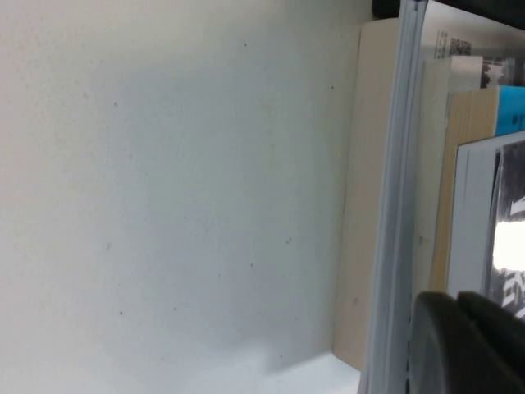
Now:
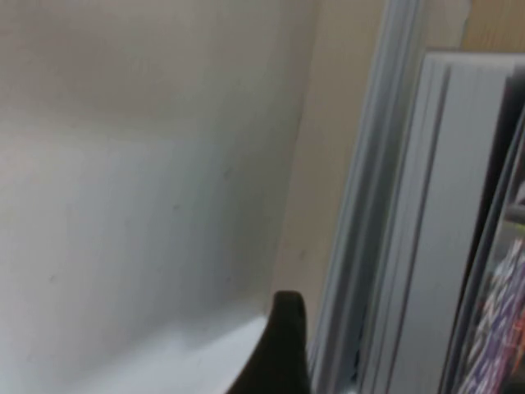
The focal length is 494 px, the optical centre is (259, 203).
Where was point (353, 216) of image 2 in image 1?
[384, 261]
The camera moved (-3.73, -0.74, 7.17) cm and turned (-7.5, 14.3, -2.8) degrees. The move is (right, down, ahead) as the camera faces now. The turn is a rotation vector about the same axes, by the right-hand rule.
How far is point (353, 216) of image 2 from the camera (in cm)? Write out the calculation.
In image 1: (384, 261)
Lens distortion: small
Corrected for the turn = (384, 261) rotated by (7.5, -14.3, 2.8) degrees = (256, 198)
Parallax in x = 256 − 353 = -97 px
Pixels from centre = 256 − 259 = -3 px
Depth = (focal length × move right − pixels from centre × move ahead) ÷ parallax = (494 × (-3.73) − (-3) × 7.17) ÷ (-97) = (-1842.62 − (-21.51)) ÷ (-97) = -1821.11 ÷ (-97) = 18.8 cm
